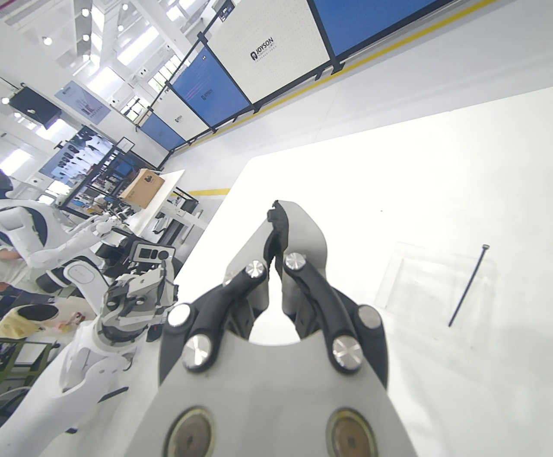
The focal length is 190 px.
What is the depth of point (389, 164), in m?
0.385
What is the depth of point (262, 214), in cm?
55.0
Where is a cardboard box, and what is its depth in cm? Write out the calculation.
Location: (147, 183)
Opposite edges: (131, 204), (153, 172)
Span in the image = √((153 - 131)² + (204 - 172)²) = 39 px
Real span ≈ 31.5 cm
Depth = focal length · real span / span in the image = 190 · 31.5 / 39 = 153.5 cm
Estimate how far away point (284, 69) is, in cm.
237.8
